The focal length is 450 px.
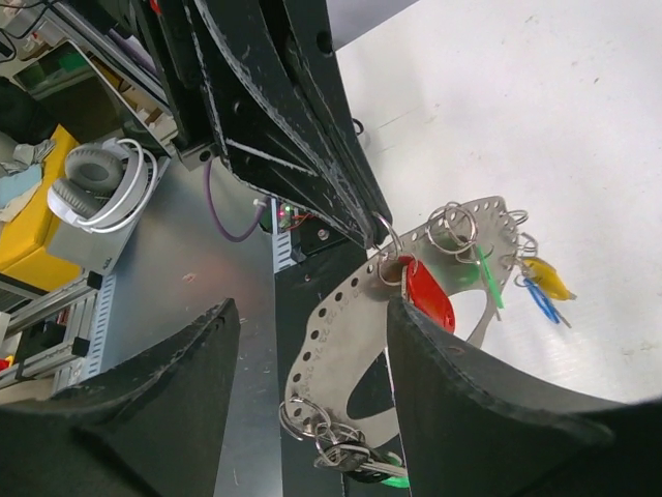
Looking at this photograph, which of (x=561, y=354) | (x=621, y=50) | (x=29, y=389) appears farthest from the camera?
(x=29, y=389)

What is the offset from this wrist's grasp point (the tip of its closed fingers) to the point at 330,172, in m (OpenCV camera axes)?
(0.006, -0.049, 0.028)

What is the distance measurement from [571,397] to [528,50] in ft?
1.750

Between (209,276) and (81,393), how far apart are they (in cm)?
56.8

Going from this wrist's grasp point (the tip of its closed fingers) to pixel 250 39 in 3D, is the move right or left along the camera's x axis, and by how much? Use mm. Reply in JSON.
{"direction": "left", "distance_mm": 22}

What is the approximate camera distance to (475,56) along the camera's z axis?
1.791 ft

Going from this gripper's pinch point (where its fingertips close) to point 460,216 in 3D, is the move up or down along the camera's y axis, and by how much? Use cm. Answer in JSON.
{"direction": "up", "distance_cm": 3.4}

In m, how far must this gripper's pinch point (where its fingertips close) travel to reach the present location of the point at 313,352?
0.050

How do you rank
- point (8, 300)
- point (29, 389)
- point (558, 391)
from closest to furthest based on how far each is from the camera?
point (558, 391) < point (29, 389) < point (8, 300)

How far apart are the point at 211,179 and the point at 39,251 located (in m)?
1.813

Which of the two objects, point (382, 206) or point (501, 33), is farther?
point (501, 33)

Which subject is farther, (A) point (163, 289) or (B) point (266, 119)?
(A) point (163, 289)

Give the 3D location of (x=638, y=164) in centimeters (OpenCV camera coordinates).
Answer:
(26.4, -7.2, 39.0)

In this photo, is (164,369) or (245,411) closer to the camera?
(164,369)

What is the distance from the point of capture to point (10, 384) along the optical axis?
0.748 metres

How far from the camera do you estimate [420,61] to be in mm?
594

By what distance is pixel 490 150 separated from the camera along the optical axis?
47.5 cm

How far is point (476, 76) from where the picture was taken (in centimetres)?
53.1

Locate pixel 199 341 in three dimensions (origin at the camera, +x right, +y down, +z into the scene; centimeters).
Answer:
(-3.0, 2.1, 10.0)

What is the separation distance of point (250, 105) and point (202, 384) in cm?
12.9

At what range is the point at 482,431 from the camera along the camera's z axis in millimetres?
63

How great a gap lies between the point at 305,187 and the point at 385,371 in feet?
0.910

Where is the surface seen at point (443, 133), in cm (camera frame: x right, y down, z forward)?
(12.9, -13.3, 51.9)

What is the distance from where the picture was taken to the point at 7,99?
242.6cm

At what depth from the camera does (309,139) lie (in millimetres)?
173

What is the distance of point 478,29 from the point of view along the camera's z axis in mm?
563

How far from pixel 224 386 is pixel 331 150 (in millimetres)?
100
